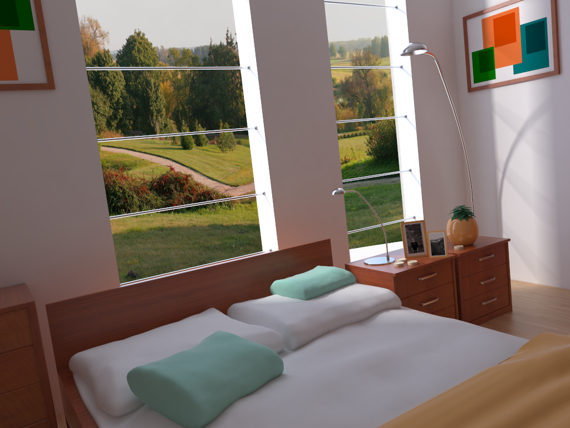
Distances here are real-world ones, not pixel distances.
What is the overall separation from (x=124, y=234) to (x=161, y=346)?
278 centimetres

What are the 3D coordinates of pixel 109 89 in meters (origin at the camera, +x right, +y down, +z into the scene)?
(-1.53, -1.08, 4.30)

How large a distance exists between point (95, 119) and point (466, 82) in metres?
3.01

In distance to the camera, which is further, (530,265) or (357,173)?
(357,173)

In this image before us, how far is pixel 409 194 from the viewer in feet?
11.5

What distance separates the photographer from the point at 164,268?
4.62 meters

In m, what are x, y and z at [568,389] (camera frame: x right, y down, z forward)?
(0.74, 0.46, 1.30)

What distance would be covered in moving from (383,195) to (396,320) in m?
3.43

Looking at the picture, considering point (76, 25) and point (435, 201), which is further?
point (435, 201)

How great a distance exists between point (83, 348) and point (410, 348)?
4.31 feet

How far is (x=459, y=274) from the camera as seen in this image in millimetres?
2597

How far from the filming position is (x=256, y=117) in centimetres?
279

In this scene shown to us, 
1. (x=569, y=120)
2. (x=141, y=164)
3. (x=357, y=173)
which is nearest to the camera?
(x=569, y=120)

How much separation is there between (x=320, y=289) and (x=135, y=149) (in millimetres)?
2833

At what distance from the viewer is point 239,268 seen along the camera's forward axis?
241cm

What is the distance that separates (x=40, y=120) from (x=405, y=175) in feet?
7.76

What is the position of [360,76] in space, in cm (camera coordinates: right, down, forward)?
(80, -144, 517)

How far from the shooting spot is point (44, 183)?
2166 millimetres

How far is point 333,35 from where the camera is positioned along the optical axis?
16.6 ft

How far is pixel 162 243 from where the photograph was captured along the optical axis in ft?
15.1

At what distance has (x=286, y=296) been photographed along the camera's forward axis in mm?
2280

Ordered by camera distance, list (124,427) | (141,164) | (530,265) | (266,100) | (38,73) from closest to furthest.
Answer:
1. (124,427)
2. (38,73)
3. (266,100)
4. (530,265)
5. (141,164)

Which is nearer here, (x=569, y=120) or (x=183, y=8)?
(x=569, y=120)
